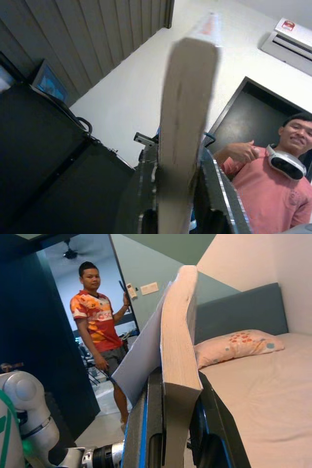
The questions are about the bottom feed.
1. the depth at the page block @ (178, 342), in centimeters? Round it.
9 cm
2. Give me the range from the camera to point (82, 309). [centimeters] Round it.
166 cm
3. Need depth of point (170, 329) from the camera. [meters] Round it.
0.09 m
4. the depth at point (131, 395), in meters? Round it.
0.09 m
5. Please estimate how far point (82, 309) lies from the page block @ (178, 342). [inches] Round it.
68 in
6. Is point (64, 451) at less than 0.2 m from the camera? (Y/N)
N
